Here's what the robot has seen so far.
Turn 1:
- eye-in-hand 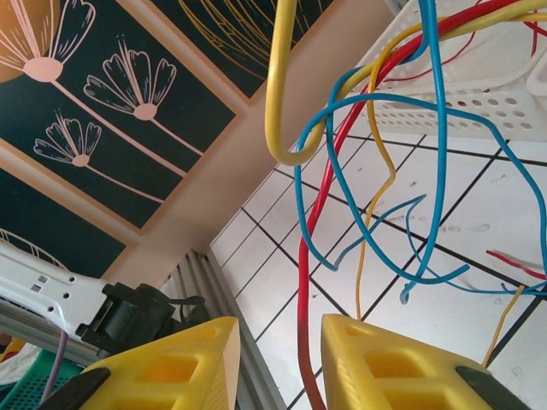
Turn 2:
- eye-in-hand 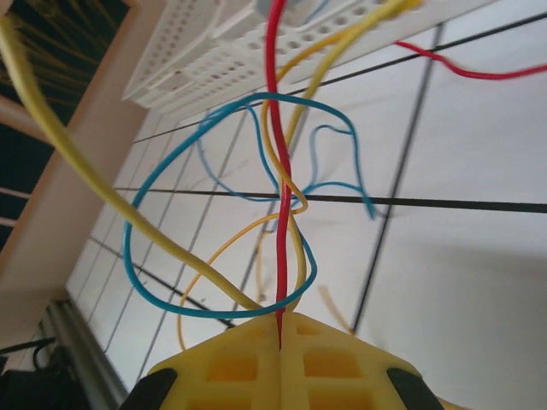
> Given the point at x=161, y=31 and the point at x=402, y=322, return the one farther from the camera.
the point at x=161, y=31
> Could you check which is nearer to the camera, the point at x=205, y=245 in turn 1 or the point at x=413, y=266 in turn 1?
the point at x=413, y=266 in turn 1
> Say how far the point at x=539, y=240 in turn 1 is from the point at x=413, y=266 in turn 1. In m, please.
about 0.095 meters
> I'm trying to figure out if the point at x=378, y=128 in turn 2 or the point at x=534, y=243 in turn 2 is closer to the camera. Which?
the point at x=534, y=243 in turn 2
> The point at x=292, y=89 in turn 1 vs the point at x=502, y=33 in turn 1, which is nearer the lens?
the point at x=502, y=33 in turn 1
